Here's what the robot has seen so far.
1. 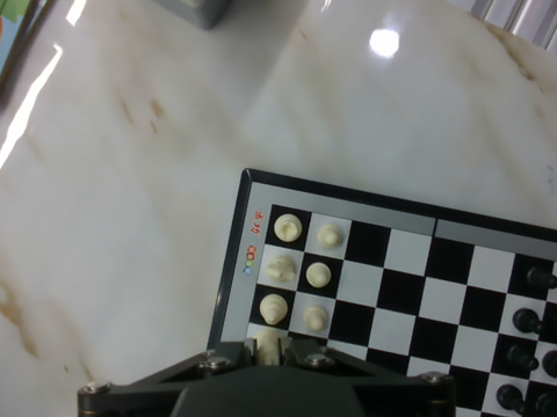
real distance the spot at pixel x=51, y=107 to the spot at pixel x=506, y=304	28 centimetres
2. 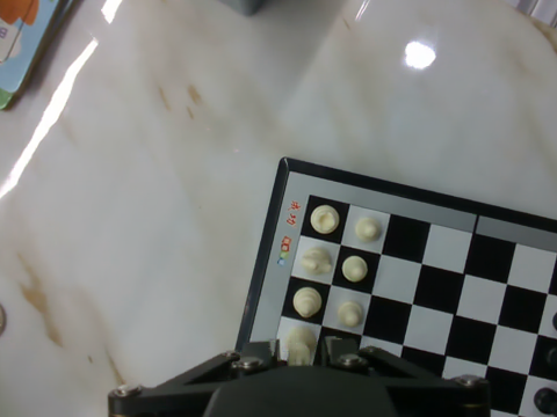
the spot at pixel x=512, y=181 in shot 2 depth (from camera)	29 centimetres
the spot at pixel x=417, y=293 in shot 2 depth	28 centimetres
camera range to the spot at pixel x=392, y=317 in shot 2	28 centimetres
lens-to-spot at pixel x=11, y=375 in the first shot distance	31 centimetres
